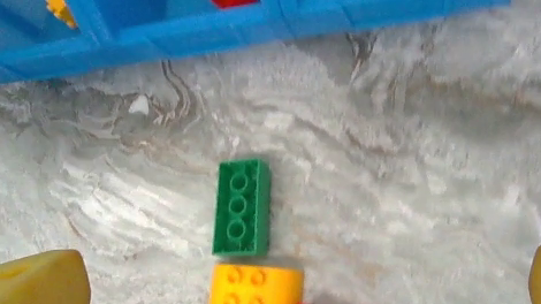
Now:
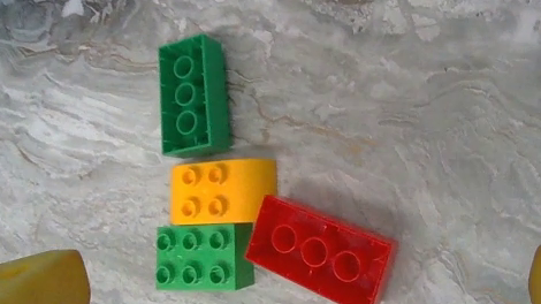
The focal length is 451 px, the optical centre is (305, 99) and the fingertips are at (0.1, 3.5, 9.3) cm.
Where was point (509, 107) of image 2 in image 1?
[494, 259]
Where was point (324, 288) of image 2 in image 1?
out of view
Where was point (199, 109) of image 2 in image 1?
[247, 220]
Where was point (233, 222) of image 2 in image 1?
out of view
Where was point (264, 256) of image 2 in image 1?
out of view
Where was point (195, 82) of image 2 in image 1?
[247, 196]
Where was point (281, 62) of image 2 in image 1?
[317, 189]
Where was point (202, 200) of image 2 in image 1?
[241, 298]
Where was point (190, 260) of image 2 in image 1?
out of view
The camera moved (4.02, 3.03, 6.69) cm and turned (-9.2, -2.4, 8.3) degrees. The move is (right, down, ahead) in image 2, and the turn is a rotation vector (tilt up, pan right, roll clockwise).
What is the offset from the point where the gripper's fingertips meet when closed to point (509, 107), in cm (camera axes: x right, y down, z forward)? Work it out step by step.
Match in image 1: (494, 259)
Lens distortion: small
With the camera's turn undone = (494, 259) rotated by (9.2, 2.4, -8.3) degrees = (525, 154)
Parallax in y = 154 − 107 = 47 px
Pixels from centre = 154 − 99 = 55 px
Depth = (focal length × move down − pixels from centre × move ahead) ÷ parallax = (451 × 3.03 − 55 × 6.69) ÷ 47 = (1366.53 − 367.95) ÷ 47 = 998.58 ÷ 47 = 21.2 cm
Right of the camera = (x − centre x) × depth ÷ focal length = (509 − 305) × 21.2 ÷ 451 = 9.6 cm
Down from the camera = (y − centre y) × depth ÷ focal length = (107 − 99) × 21.2 ÷ 451 = 0.4 cm
From the fingertips = (right, down, depth) − fingertips = (9.6, 0.4, 21.2) − (0.1, 3.5, 9.3) = (9.5, -3.1, 11.9) cm
Between the fingers? no
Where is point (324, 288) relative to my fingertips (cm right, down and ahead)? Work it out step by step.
Match in image 1: out of view, so can't triangulate
Estimated depth ≈ 19.6 cm
Right of the camera = (x − centre x) × depth ÷ focal length = (324 − 305) × 19.6 ÷ 451 = 0.8 cm
Down from the camera = (y − centre y) × depth ÷ focal length = (288 − 99) × 19.6 ÷ 451 = 8.2 cm
From the fingertips = (right, down, depth) − fingertips = (0.8, 8.2, 19.6) − (0.1, 3.5, 9.3) = (0.7, 4.7, 10.3) cm
Between the fingers? no
